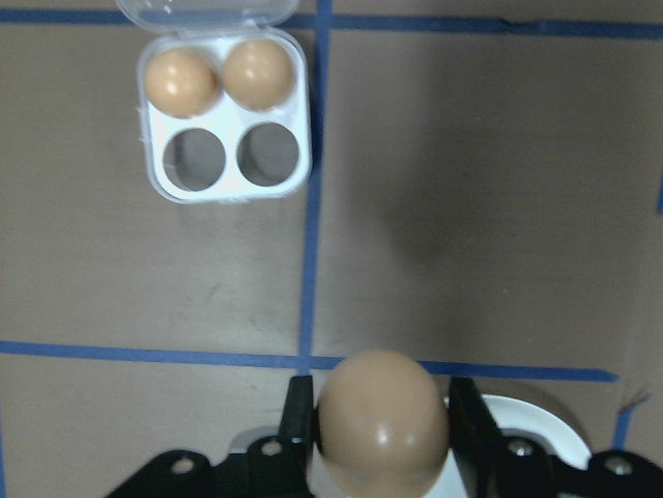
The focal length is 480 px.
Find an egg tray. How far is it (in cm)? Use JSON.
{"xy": [259, 156], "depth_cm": 32.0}
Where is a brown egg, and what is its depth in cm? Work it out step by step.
Location: (259, 67)
Edge pixels: (258, 38), (258, 110)
Span in the image = 110 - 38 = 72 px
Physical span ≈ 3.9 cm
Distance from the camera = focal length · physical span / span in the image = 480 · 3.9 / 72 = 26.0 cm
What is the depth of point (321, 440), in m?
0.141
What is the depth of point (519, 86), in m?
0.314
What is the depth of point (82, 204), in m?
0.338
